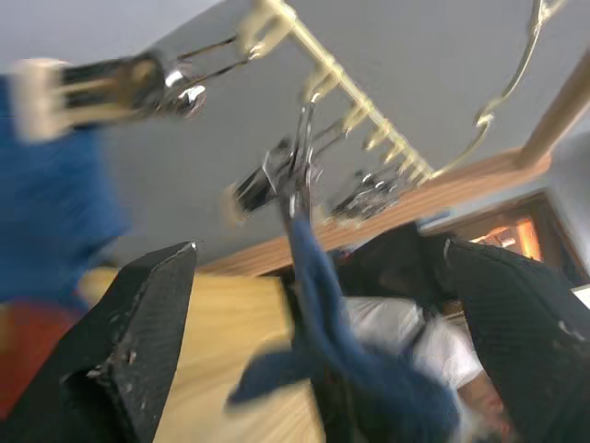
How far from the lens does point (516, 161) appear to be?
0.482 m

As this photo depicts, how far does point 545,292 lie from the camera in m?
0.067

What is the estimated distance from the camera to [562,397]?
0.198ft

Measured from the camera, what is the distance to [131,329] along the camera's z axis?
0.064 m

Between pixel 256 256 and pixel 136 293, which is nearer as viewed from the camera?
pixel 136 293

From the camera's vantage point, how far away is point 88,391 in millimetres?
59

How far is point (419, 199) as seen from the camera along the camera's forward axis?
52.7cm

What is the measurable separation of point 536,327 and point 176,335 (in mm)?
77

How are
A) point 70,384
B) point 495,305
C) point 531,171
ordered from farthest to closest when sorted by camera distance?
point 531,171 → point 495,305 → point 70,384

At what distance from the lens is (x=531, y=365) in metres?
0.067

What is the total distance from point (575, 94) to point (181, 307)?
1.311ft

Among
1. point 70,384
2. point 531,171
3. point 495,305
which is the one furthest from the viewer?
point 531,171

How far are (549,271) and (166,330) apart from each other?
0.082 metres

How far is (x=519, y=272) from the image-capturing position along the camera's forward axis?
0.242 ft

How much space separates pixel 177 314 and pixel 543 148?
49.1 centimetres

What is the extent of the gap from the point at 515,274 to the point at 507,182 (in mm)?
501

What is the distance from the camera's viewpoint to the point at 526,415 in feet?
0.230

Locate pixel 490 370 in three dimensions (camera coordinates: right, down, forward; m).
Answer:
(0.048, 0.036, 0.083)

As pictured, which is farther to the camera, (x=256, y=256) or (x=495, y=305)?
(x=256, y=256)

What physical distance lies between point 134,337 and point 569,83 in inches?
16.49

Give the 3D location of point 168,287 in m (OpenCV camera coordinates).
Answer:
(-0.028, 0.016, 0.084)

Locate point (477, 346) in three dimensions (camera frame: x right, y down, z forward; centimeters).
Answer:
(4.8, 3.2, 9.0)

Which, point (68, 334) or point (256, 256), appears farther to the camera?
point (256, 256)
